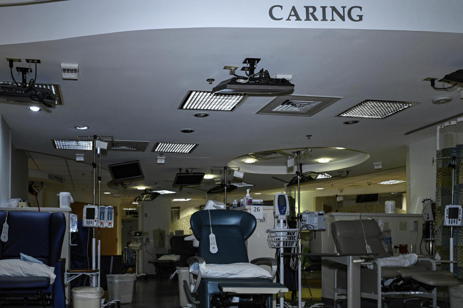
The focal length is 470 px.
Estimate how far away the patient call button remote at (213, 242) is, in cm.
476.2
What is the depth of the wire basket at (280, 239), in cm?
512.9
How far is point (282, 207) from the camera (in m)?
5.301
